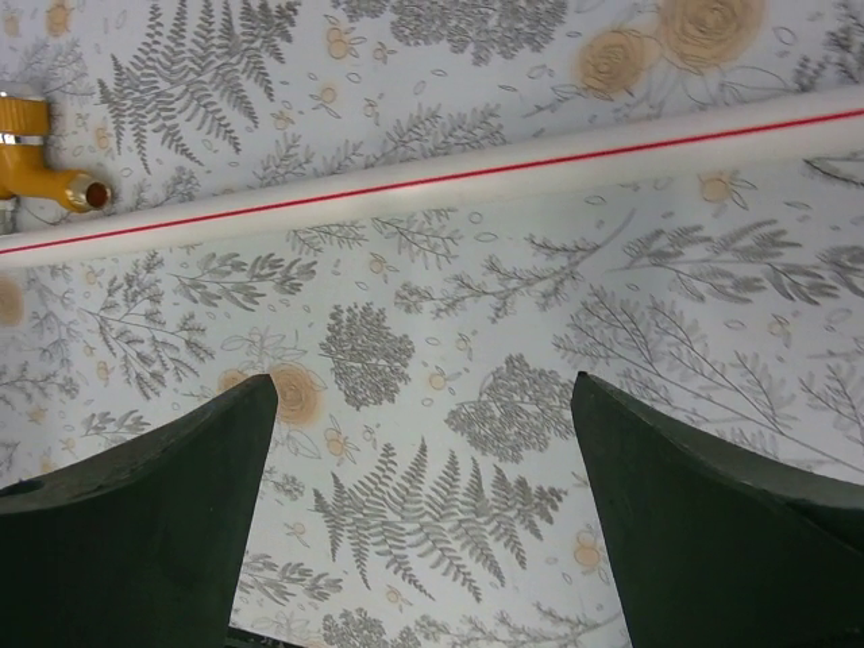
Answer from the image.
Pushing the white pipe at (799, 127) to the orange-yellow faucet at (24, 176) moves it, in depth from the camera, farther
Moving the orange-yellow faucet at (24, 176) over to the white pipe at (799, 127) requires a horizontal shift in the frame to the right.
